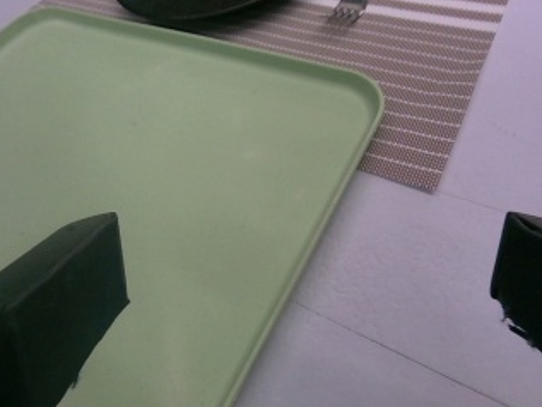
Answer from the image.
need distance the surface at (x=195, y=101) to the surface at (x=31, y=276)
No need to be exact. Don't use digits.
Twenty-three centimetres
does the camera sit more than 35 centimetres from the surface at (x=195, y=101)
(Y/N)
N
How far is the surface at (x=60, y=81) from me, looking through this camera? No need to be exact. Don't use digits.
Thirty-two centimetres
